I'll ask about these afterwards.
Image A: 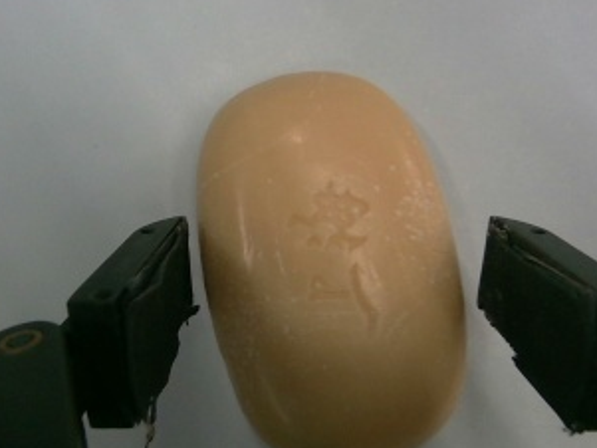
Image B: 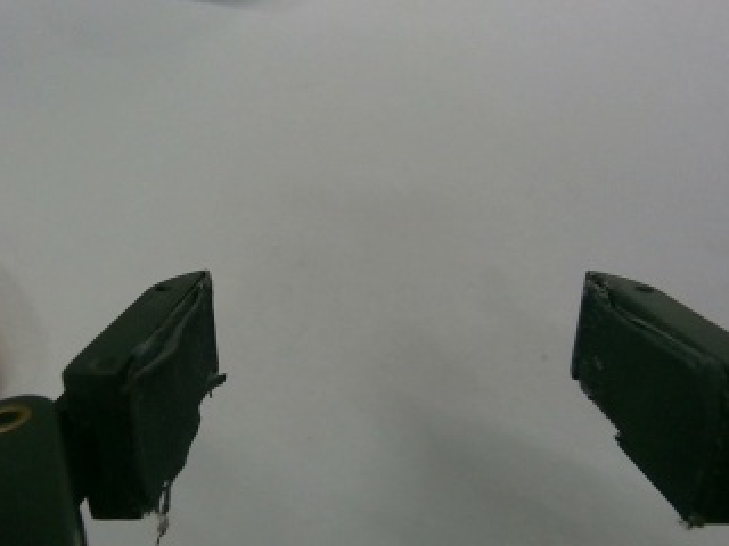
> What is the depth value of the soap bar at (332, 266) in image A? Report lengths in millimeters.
91
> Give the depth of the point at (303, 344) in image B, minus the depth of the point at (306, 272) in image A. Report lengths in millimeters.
65
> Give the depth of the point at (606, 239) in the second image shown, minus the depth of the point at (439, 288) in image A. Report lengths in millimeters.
81
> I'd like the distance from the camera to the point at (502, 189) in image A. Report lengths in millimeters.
120
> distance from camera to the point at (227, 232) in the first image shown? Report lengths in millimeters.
96
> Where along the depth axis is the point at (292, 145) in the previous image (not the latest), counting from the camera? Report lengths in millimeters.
94
